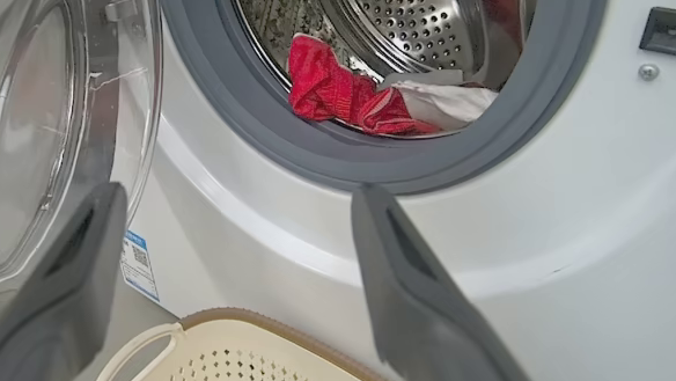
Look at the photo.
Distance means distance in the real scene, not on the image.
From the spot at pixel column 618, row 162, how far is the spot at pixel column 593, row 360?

About 13.8cm.

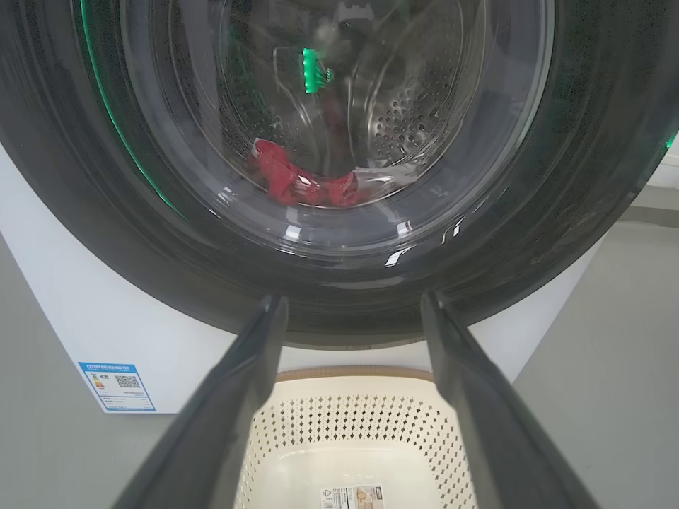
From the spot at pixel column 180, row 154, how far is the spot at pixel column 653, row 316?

About 111.5cm.

